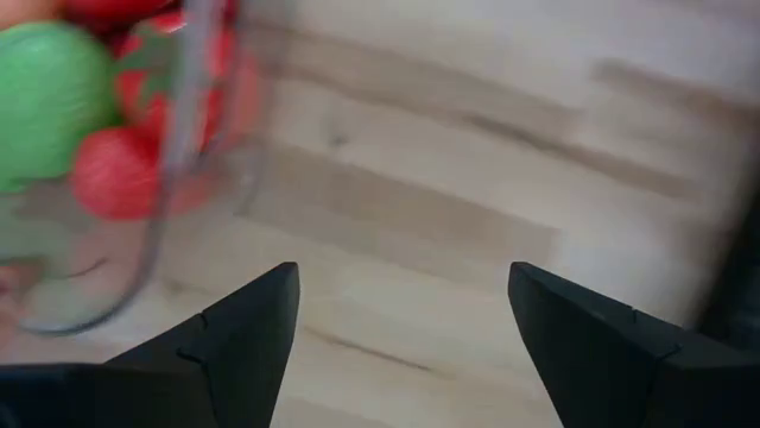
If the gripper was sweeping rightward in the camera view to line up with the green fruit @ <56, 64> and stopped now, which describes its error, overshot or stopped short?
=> overshot
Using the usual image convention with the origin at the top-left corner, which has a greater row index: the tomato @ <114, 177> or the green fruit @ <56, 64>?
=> the tomato
